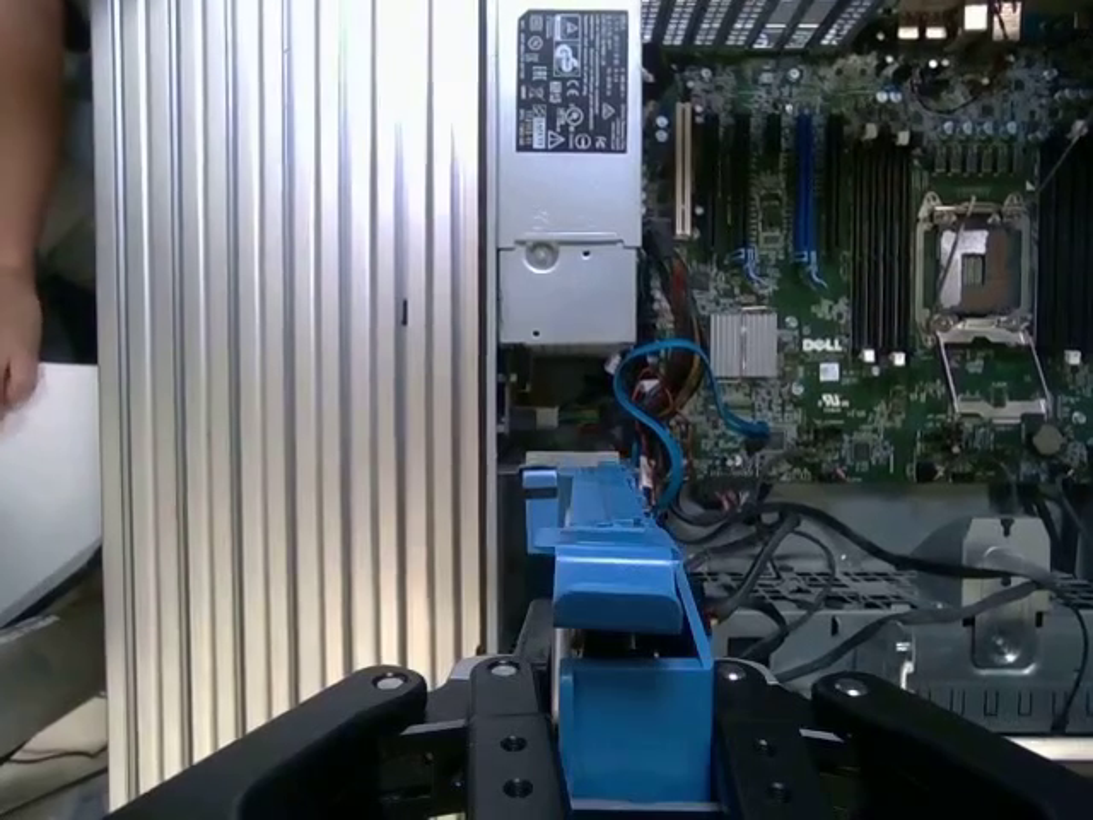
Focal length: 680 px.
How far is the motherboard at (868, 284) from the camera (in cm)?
44.7
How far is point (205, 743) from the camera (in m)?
0.475
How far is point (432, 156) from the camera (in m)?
0.468
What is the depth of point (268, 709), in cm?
47.4
